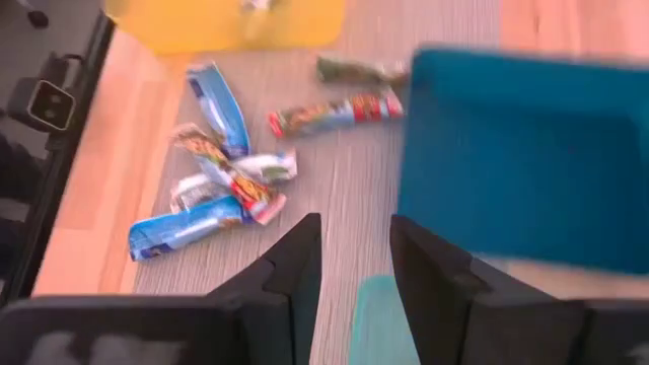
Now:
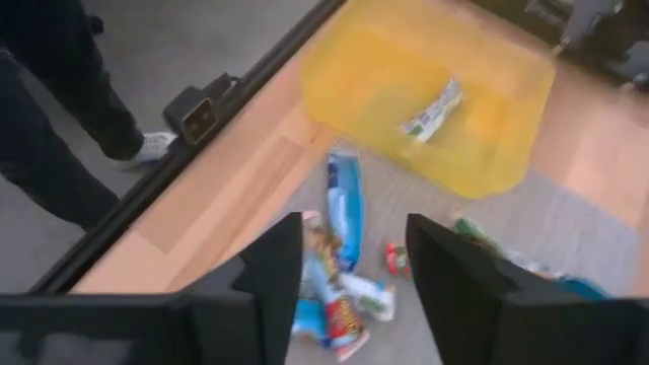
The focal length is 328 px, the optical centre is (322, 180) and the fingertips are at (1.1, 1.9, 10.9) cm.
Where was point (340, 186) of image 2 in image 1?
[205, 92]
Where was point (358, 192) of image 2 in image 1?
[226, 90]
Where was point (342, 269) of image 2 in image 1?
[234, 156]
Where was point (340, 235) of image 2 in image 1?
[221, 131]
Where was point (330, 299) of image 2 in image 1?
[228, 182]
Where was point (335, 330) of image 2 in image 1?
[246, 203]
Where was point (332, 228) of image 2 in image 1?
[213, 129]
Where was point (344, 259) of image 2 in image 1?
[232, 147]
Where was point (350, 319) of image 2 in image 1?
[256, 190]
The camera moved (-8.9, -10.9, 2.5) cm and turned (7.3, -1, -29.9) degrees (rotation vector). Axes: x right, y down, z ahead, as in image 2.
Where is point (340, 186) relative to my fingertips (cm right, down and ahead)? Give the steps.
Same point in image 1: (205, 92)
Lens distortion: small
Without the rotation = (205, 92) rotated by (-7.3, 1, 29.9) degrees = (262, 91)
Shift in y = 91 - 186 = -95 px
Pixels from centre = 91 - 180 = -89 px
Depth = (focal length * move down - pixels from centre * move ahead) / shift = (328 * (-10.9) - (-89) * 2.5) / (-95) = (-3575.2 - (-222.5)) / (-95) = -3352.7 / (-95) = 35.3 cm
Right of the camera ≈ 1.9 cm
Down from the camera ≈ 0.5 cm
Offset = (right, down, depth) - fingertips = (1.9, 0.5, 35.3) - (1.1, 1.9, 10.9) = (0.8, -1.4, 24.4) cm
Between the fingers? no
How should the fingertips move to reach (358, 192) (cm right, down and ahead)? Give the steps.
Same point in image 1: (226, 90)
Lens distortion: small
Without the rotation = (226, 90) rotated by (-7.3, 1, 29.9) degrees = (280, 99)
Shift in y = 99 - 192 = -93 px
Pixels from centre = 99 - 180 = -81 px
Depth = (focal length * move down - pixels from centre * move ahead) / shift = (328 * (-10.9) - (-81) * 2.5) / (-93) = (-3575.2 - (-202.5)) / (-93) = -3372.7 / (-93) = 36.3 cm
Right of the camera ≈ 3.9 cm
Down from the camera ≈ 1.2 cm
Offset = (right, down, depth) - fingertips = (3.9, 1.2, 36.3) - (1.1, 1.9, 10.9) = (2.8, -0.7, 25.4) cm
Between the fingers? no
